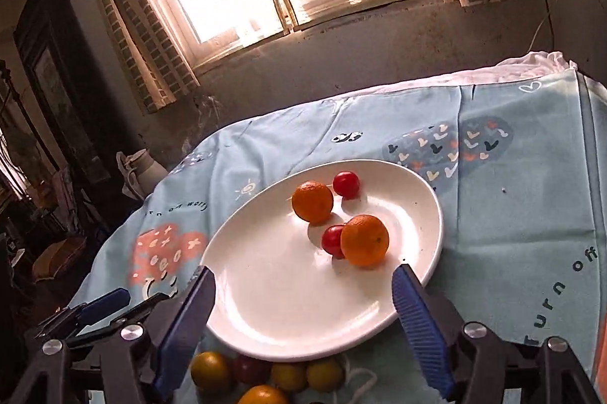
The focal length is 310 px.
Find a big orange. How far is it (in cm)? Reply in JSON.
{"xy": [311, 202], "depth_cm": 33.8}
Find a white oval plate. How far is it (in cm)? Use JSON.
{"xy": [286, 301], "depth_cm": 27.7}
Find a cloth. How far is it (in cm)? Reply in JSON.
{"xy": [516, 164], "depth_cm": 27.0}
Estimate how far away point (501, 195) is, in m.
0.26
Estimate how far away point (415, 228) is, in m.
0.28
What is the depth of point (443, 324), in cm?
7.9
